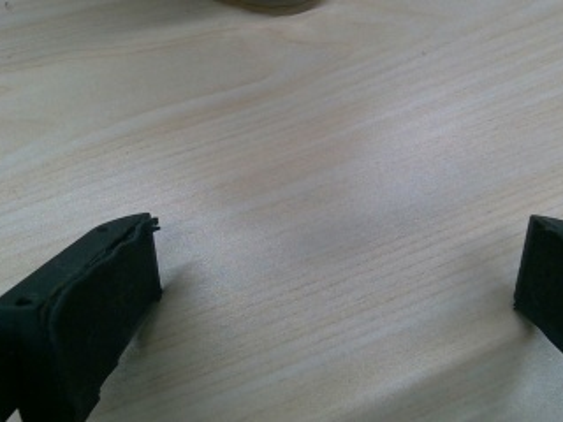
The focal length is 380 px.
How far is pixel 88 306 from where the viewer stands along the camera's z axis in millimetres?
67

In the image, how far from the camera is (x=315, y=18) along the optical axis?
146 mm

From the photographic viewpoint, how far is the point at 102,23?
0.490ft

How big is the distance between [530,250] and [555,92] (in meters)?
0.078

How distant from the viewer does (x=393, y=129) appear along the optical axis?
122 mm

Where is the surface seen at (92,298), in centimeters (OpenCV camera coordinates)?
(-3.3, 1.5, 6.8)

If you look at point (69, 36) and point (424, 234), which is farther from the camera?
point (69, 36)

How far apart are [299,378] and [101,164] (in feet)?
0.285

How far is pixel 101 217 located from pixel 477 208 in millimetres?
110

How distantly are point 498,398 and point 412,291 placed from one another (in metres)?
0.031

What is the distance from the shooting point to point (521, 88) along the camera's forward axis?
0.127 m

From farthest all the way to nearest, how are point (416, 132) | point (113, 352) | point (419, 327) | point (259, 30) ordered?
point (259, 30)
point (416, 132)
point (419, 327)
point (113, 352)

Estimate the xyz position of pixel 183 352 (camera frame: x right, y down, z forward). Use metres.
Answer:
(-0.024, 0.035, 0.096)

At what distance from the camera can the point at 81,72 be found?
139 millimetres

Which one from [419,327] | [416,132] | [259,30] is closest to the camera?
[419,327]

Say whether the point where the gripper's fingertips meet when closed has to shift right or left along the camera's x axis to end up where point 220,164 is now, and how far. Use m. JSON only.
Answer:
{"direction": "left", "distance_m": 0.035}

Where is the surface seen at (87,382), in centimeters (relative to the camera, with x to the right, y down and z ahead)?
(-3.3, 2.9, 6.7)

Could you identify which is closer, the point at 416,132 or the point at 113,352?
the point at 113,352

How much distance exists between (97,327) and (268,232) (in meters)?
0.051

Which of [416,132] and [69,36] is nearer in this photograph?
[416,132]

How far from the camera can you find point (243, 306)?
0.329 feet

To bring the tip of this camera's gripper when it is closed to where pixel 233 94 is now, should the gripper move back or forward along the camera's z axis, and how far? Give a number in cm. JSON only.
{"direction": "forward", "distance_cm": 1.8}

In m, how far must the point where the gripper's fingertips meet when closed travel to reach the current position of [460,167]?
0.044

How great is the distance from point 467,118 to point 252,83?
73 millimetres

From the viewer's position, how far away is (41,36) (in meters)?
0.148

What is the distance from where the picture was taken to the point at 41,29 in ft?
0.490

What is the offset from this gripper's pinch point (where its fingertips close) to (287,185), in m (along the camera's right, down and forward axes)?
(-0.015, -0.015, 0.002)
